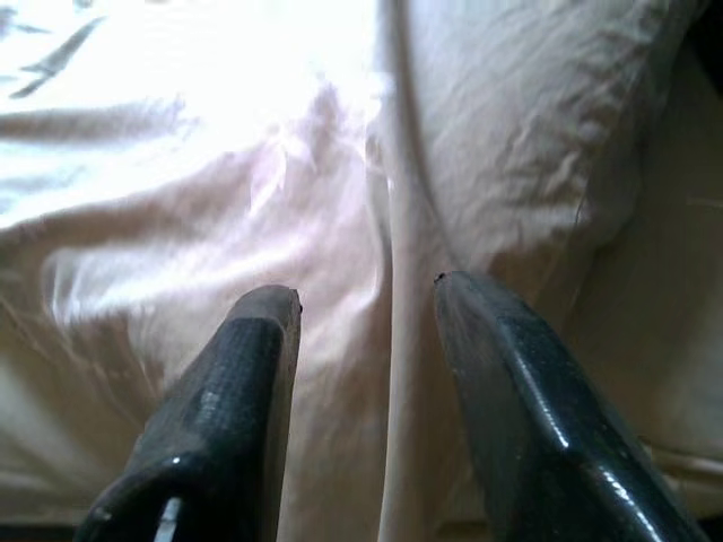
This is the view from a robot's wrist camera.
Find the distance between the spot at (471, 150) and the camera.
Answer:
approx. 19.8 centimeters
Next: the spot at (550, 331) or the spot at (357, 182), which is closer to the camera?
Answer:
the spot at (550, 331)
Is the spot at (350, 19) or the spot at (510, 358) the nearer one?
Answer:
the spot at (510, 358)
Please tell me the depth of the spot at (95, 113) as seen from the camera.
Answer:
approx. 25.6 centimeters
